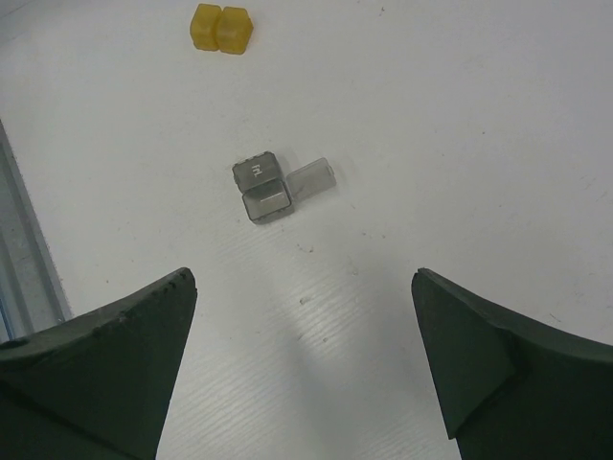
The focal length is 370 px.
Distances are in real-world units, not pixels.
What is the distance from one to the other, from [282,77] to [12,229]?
0.310 metres

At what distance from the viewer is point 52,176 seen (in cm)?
37.6

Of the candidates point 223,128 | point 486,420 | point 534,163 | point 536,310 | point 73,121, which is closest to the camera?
point 486,420

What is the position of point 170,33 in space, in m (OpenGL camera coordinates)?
(-0.153, 0.222, -0.411)

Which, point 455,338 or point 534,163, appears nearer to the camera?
point 455,338

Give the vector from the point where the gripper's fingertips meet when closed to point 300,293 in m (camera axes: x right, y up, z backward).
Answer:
(-0.005, -0.033, -0.163)

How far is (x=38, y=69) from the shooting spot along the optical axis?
16.57 inches

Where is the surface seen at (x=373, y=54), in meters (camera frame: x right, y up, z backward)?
(0.065, 0.178, -0.370)

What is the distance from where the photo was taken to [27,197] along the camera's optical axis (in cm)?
37.7

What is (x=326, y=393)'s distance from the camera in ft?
0.945

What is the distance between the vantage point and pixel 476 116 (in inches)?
13.27

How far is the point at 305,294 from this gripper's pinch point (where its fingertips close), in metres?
0.166

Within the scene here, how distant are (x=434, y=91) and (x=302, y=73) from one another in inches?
5.13

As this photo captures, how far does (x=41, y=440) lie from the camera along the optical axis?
67mm

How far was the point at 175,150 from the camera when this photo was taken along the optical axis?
1.203ft

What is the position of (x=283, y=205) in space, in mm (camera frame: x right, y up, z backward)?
(-21, 23, -315)

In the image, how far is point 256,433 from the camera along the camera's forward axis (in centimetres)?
28.6

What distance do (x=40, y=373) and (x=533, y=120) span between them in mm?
384

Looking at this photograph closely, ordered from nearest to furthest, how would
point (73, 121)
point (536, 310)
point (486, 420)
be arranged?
1. point (486, 420)
2. point (536, 310)
3. point (73, 121)

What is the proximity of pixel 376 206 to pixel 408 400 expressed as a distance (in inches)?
6.16

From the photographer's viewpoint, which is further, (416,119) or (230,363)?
(416,119)

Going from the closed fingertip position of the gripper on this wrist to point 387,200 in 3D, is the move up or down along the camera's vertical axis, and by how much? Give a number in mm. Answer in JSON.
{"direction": "up", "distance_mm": 45}

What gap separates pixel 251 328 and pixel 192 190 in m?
0.141

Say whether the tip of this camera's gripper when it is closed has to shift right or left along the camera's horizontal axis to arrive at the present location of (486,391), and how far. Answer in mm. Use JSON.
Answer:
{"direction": "right", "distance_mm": 45}

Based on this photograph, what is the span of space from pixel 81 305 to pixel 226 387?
0.508 feet

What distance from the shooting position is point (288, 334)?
0.304 m

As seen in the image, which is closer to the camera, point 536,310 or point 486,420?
point 486,420
